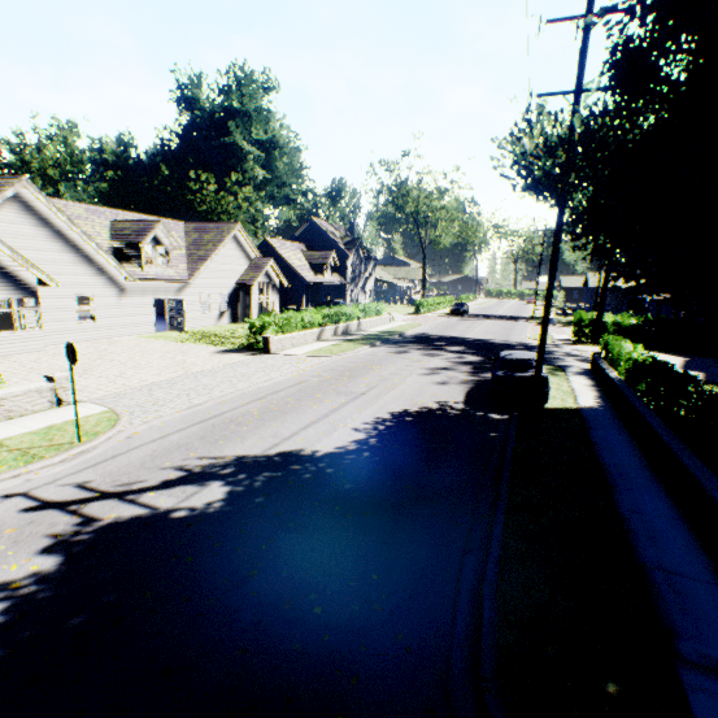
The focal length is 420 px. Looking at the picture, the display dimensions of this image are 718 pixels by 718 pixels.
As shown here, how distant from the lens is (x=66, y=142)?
68232 millimetres

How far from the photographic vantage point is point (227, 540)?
21.2 ft

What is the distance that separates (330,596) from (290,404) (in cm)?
844

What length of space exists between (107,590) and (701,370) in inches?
1118

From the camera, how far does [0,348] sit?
18546 millimetres

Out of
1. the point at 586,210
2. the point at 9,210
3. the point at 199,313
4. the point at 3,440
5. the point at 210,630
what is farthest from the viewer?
the point at 199,313

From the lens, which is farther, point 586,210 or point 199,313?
point 199,313

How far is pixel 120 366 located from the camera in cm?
1771

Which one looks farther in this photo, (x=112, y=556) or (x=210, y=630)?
(x=112, y=556)

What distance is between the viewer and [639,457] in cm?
1007

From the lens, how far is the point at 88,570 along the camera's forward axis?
5.70m

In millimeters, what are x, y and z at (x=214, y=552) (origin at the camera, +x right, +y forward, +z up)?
(-2144, 6155, -2895)

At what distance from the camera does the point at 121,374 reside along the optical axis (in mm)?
16425

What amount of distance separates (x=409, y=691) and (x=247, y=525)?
12.1 feet

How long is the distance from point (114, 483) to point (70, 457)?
1873 millimetres

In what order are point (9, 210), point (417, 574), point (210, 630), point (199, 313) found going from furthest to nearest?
point (199, 313)
point (9, 210)
point (417, 574)
point (210, 630)

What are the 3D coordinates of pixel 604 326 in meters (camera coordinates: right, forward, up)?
(19.07, 31.87, 2.48)

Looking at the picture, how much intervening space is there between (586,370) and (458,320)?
26.7 metres

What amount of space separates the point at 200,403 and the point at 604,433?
1218 cm

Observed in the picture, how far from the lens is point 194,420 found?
11.7 metres

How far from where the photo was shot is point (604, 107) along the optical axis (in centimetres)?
979

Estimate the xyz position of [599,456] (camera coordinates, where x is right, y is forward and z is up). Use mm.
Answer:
(5955, 10054, -2419)

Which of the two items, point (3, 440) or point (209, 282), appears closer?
point (3, 440)
